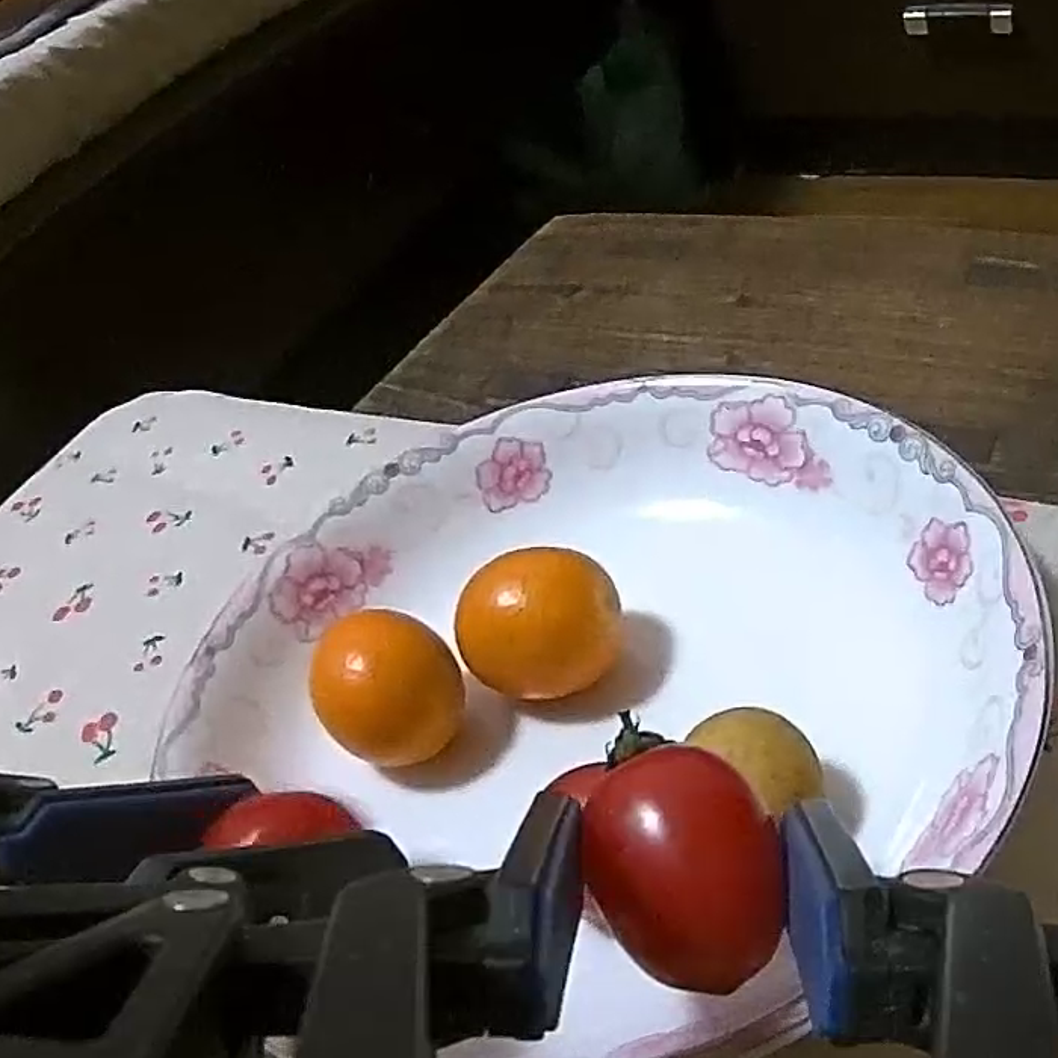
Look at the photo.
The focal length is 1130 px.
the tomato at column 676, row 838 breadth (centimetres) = 2.4
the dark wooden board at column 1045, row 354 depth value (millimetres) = 332
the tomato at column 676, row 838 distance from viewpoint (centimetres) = 13.6
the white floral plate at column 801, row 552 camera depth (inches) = 10.1
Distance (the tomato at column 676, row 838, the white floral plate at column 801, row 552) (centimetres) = 13.0
